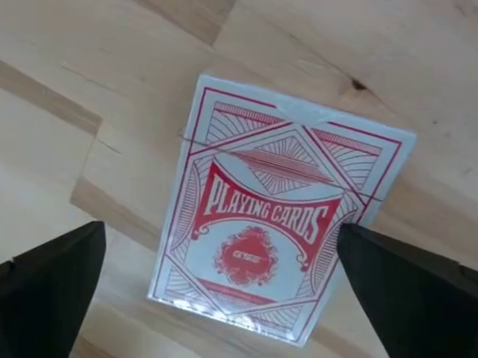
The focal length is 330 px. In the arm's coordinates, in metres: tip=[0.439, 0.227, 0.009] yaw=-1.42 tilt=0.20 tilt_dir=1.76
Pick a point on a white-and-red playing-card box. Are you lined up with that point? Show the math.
White-and-red playing-card box: pixel (267, 211)
Spot straight below the gripper: (226, 228)
Offset right in the picture ≈ 0.013 m
Offset up in the picture ≈ 0.008 m
Picture right, in the arm's axes = (cos(yaw), sin(yaw)) = (cos(-1.42), sin(-1.42)) = (0.150, -0.989)
Picture up, in the arm's axes = (-sin(yaw), cos(yaw)) = (0.989, 0.150)
Move = offset right * picture right + offset up * picture up = 0.013 * (0.150, -0.989) + 0.008 * (0.989, 0.150) = (0.010, -0.012) m
Goal = tip + move = (0.439, 0.227) + (0.010, -0.012) = (0.449, 0.215) m
Distance to move = sqrt(0.010^2 + (-0.012)^2) = 0.016 m
Lined up (within 0.02 m)? 0.016 < 0.02, so yes
